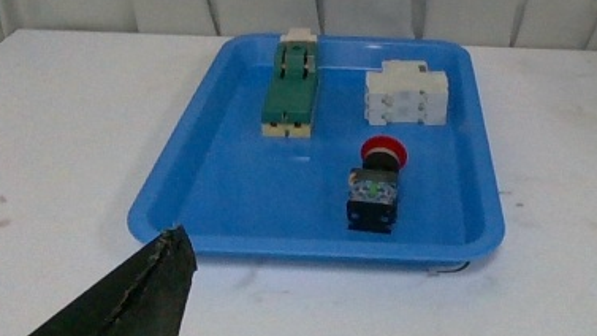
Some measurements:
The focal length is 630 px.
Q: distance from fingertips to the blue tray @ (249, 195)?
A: About 42.1 cm from the blue tray @ (249, 195).
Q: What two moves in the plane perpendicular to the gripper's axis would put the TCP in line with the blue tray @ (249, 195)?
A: Move 11.3 cm to the left and 24.6 cm down.
